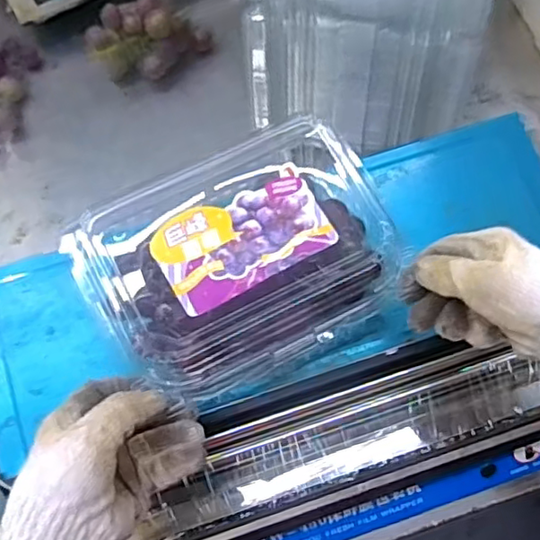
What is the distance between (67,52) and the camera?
0.86 m

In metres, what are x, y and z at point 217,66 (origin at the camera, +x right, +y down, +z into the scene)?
(-0.060, -0.243, 0.856)

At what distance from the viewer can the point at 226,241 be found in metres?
0.39

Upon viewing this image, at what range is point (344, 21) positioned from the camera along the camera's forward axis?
22.54 inches

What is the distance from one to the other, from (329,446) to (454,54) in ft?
1.20

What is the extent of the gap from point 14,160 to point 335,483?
59.3 cm

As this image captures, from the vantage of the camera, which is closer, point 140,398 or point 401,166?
point 140,398

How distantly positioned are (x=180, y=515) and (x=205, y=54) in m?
0.63

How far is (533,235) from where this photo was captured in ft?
1.66

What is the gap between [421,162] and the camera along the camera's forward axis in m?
0.54

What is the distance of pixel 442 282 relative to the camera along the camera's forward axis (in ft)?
1.23

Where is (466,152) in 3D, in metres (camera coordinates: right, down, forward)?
(0.172, -0.095, 0.540)

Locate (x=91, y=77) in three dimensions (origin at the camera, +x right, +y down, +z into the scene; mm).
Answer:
(-212, -220, 840)

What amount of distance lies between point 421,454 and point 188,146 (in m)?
0.53

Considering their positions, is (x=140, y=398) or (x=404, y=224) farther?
(x=404, y=224)

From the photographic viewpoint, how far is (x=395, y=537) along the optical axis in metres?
0.44

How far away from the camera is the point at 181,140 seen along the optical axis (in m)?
0.81

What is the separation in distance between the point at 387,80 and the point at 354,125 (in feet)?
0.17

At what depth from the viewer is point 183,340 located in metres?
0.39

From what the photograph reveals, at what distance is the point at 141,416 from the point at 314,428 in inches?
5.62
